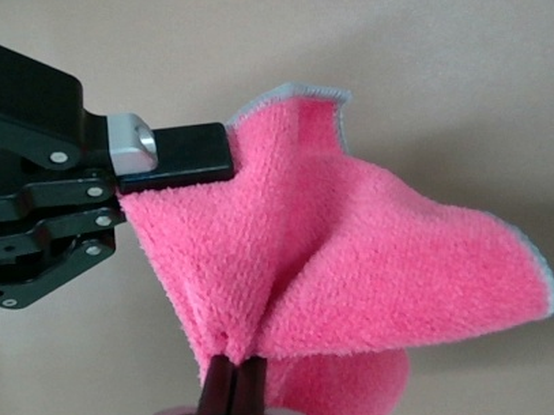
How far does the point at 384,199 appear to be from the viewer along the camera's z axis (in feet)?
0.59

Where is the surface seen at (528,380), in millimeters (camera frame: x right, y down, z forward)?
(184, 126, 386)

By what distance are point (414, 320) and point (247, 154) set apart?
0.08 meters

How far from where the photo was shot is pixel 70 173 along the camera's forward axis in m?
0.20

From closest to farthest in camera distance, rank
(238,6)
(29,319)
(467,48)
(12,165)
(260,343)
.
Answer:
(260,343), (12,165), (467,48), (238,6), (29,319)

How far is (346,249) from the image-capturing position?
16.5 centimetres

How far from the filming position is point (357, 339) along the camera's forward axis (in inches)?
6.05

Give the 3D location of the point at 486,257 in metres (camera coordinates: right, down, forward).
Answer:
(0.064, 0.015, 0.162)

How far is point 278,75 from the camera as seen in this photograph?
430 millimetres

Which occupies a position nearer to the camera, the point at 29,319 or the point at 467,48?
the point at 467,48

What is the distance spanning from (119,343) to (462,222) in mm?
482

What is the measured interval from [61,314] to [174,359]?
0.16 m

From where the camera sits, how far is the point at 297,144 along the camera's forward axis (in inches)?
7.71

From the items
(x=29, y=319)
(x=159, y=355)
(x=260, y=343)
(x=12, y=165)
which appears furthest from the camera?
(x=29, y=319)

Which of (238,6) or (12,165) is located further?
(238,6)

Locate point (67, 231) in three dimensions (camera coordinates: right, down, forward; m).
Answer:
(-0.092, 0.011, 0.229)

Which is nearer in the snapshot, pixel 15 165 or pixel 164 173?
pixel 164 173

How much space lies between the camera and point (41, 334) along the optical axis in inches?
24.63

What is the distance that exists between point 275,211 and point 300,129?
2.26 inches

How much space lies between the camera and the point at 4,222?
218mm

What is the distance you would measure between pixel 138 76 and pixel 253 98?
126 mm

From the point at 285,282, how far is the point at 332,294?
1.5cm

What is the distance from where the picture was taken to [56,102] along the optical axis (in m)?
0.19
